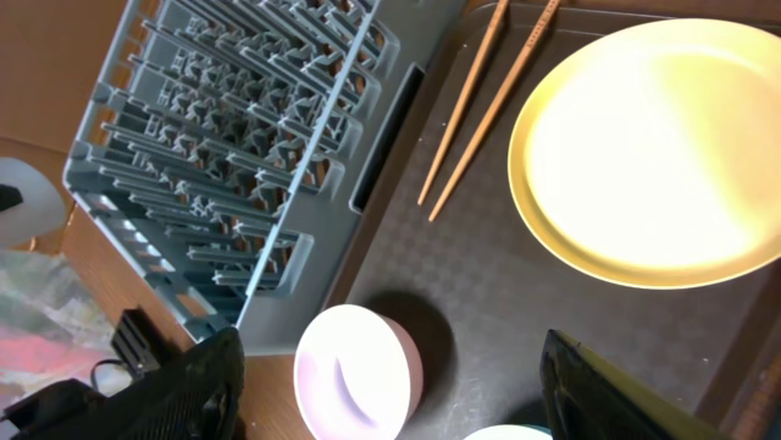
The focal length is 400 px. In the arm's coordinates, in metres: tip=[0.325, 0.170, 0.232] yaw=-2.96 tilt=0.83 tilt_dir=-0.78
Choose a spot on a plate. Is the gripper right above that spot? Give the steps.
Plate: at (643, 160)
Going straight down, the gripper lands at: (558, 326)
Offset right in the picture ≈ 0.067 m
Offset up in the picture ≈ 0.115 m
Picture right, in the arm's axes = (cos(yaw), sin(yaw)) = (cos(-2.96), sin(-2.96)) = (-0.984, -0.181)
Picture up, in the arm's axes = (-sin(yaw), cos(yaw)) = (0.181, -0.984)
Move = offset right × picture right + offset up × picture up = 0.067 × (-0.984, -0.181) + 0.115 × (0.181, -0.984) = (-0.045, -0.125) m
Goal = tip + move = (0.325, 0.170) + (-0.045, -0.125) = (0.280, 0.045) m
Length of the move = √((-0.045)² + (-0.125)²) = 0.133 m
Lined up (within 0.02 m)? 0.133 ≥ 0.02, so no
